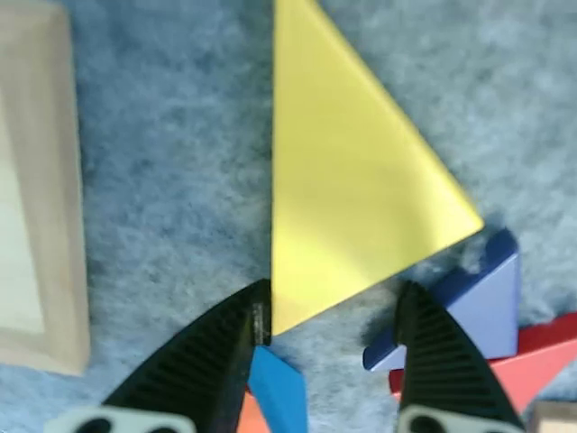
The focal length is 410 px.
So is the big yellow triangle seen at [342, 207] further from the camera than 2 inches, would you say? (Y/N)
Y
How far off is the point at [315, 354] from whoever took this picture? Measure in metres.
0.145 metres
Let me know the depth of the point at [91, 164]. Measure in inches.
3.8 inches
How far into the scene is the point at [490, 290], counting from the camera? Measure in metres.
0.106 metres
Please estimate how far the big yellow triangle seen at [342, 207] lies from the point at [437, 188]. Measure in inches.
0.8 inches
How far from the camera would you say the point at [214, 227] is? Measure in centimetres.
10.9 centimetres
